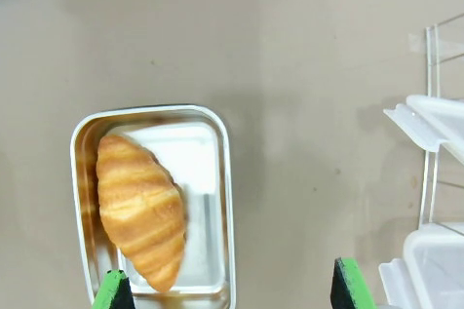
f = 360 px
real length of the golden croissant at <141, 207>? Looks like 12.2 cm.
Is the golden croissant at <141, 207> small enough across to fit a 10 cm opening? yes
Along the viewing direction, how far away is the golden croissant at <141, 207>? Somewhere near 27.7 cm.
